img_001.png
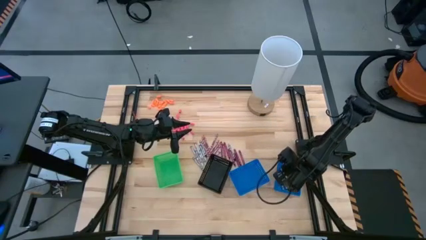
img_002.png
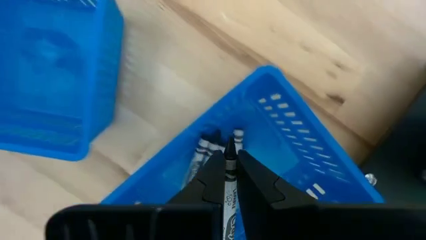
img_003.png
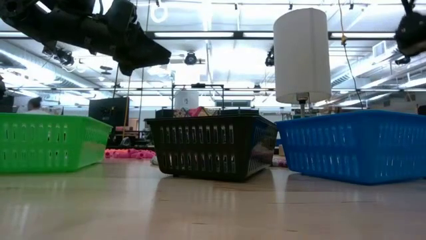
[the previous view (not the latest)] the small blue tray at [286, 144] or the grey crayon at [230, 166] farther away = small blue tray
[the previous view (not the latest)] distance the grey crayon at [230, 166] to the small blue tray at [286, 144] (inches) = 4
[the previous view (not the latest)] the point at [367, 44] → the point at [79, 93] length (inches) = 9
